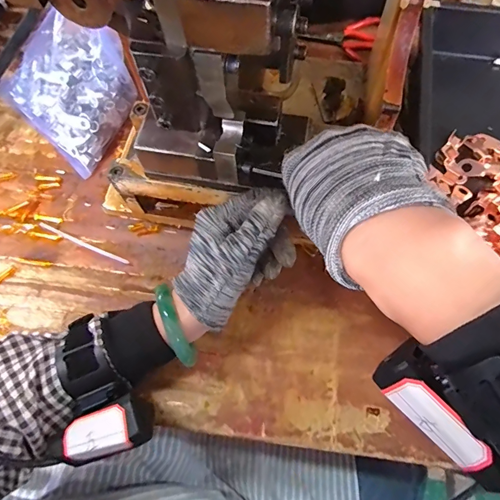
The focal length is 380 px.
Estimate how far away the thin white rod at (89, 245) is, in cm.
39.1
